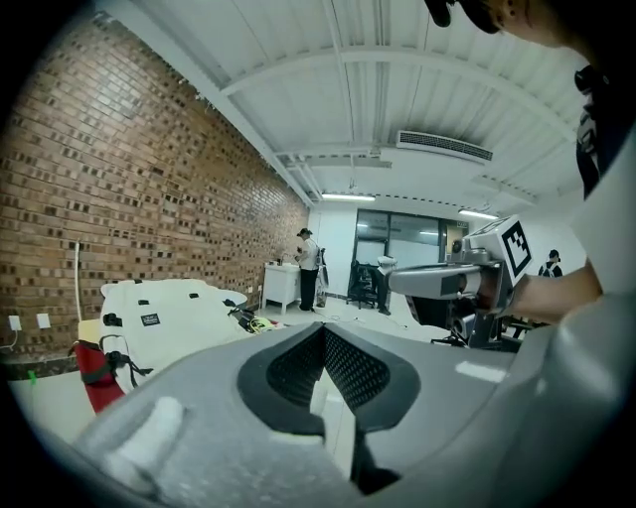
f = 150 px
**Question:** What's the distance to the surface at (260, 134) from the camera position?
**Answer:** 1.99 m

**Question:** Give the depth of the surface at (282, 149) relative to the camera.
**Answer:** 2.31 m

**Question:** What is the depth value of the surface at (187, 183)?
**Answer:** 1.06 m

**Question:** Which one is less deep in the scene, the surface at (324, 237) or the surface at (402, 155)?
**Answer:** the surface at (402, 155)

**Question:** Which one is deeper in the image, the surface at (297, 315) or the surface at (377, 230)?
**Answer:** the surface at (377, 230)

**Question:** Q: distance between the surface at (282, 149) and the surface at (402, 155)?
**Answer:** 1.95 m

